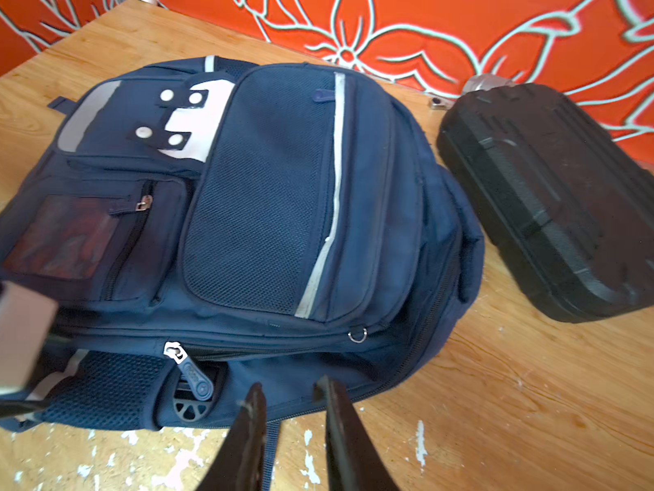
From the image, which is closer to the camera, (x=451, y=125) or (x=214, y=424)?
(x=214, y=424)

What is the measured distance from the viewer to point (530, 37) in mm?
378

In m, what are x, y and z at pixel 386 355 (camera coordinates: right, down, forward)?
(0.042, 0.076, 0.211)

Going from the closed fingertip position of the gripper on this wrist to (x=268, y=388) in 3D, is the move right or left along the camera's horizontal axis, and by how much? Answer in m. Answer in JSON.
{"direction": "left", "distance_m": 0.029}

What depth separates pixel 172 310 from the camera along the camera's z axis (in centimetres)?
19.2

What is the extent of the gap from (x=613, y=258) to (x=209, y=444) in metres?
0.36

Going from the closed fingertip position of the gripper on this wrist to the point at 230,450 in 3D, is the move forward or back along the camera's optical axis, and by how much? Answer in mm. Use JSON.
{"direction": "back", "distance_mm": 32}

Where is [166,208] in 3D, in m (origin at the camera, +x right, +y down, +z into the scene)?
(-0.140, -0.030, 0.223)

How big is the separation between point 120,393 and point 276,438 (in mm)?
121

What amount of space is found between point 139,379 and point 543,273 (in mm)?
343

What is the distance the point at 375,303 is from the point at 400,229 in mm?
60

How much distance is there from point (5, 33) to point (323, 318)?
70.1cm

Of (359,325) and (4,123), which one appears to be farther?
(4,123)

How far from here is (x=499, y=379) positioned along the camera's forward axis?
266 millimetres

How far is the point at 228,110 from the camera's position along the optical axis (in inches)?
10.09

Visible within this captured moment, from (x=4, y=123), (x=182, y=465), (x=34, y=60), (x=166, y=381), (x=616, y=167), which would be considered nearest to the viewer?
(x=166, y=381)

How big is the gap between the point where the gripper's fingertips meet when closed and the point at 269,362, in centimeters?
11.2

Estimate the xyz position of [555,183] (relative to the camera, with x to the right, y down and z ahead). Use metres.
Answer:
(0.212, -0.055, 0.283)

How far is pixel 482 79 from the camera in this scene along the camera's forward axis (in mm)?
413

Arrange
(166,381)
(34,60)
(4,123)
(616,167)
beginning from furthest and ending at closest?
(34,60), (4,123), (616,167), (166,381)

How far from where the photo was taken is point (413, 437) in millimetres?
238

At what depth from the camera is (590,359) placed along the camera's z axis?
0.28 m

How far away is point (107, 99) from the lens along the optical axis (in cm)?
28.3

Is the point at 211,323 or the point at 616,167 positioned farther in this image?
the point at 616,167

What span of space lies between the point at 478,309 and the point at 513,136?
0.17 m

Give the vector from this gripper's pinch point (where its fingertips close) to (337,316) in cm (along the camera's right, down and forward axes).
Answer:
(1.8, -0.3, 9.3)

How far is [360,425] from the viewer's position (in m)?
0.07
